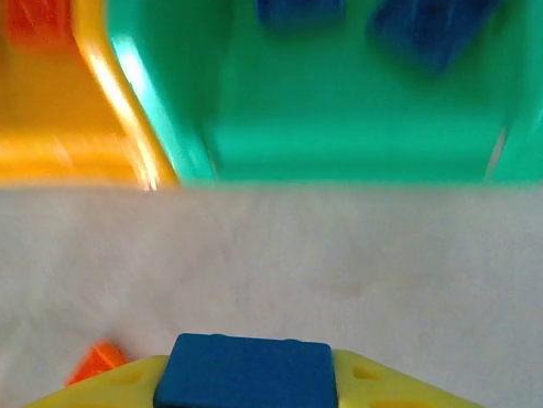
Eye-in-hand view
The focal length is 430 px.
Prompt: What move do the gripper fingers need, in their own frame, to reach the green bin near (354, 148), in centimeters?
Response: You'd move 3.5cm to the right, 3.1cm up and 6.5cm forward.

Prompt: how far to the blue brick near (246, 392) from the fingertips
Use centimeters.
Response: The fingertips are 1.8cm from the blue brick near (246, 392).

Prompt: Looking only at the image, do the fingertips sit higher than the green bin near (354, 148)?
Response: No.

